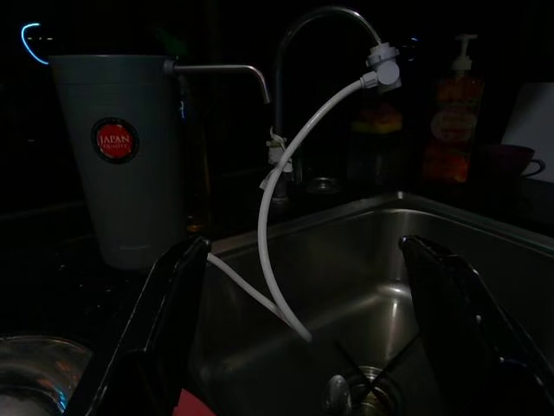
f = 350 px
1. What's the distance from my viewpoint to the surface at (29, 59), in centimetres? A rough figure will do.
43 cm
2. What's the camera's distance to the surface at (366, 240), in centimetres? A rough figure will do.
65 cm
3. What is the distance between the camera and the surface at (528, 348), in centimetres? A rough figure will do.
6 cm
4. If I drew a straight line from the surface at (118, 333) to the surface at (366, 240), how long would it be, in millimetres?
621 mm
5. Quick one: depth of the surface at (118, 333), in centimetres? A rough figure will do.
7 cm
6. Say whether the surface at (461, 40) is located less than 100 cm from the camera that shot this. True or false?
true
